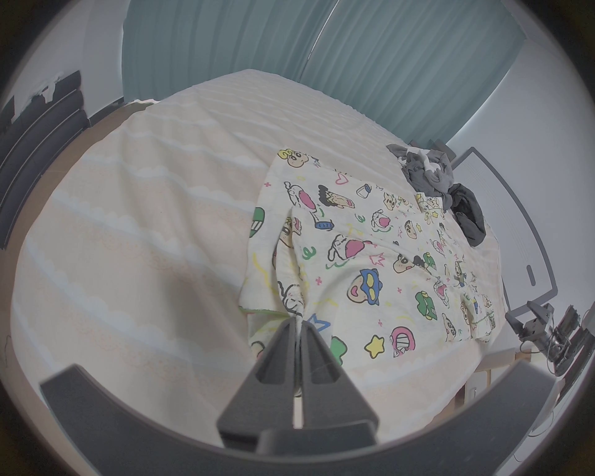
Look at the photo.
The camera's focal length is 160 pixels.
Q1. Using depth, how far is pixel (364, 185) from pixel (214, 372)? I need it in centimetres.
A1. 31.7 centimetres

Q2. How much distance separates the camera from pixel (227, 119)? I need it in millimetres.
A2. 248 millimetres

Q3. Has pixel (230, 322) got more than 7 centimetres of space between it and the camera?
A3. Yes

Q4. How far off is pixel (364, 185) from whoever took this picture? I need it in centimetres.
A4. 26.8 centimetres

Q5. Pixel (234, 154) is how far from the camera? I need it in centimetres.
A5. 20.0 centimetres

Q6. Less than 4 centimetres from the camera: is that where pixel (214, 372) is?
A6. No

